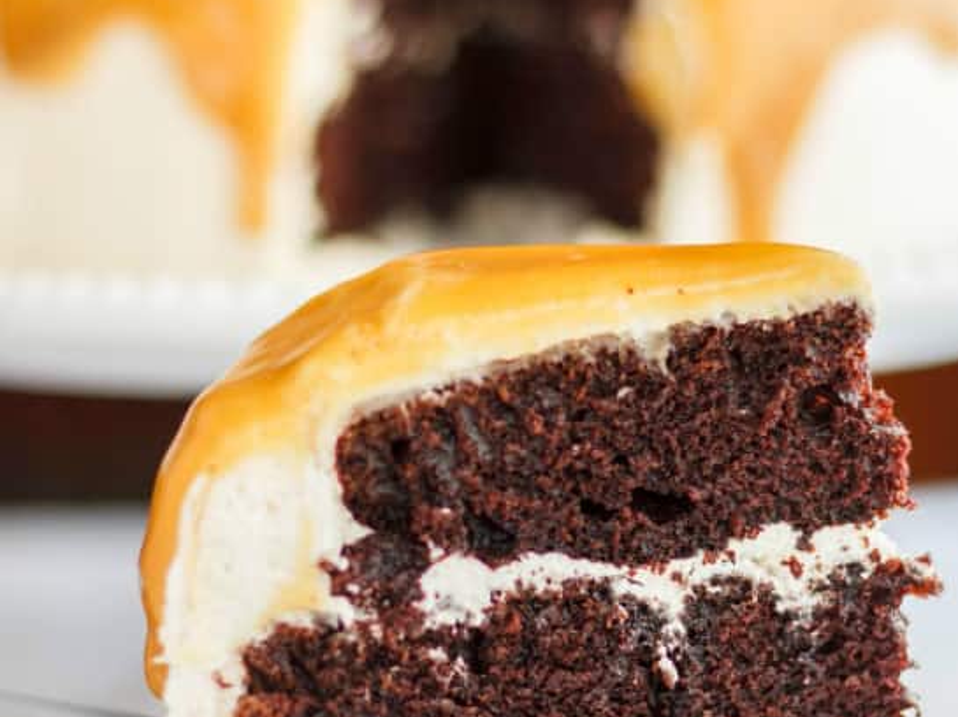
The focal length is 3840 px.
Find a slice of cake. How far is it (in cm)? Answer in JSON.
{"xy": [545, 561], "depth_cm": 51.7}
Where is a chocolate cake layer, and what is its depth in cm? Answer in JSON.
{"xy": [603, 716], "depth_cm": 52.4}
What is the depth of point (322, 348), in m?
0.492
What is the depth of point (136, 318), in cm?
60.8
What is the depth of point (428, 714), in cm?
52.0
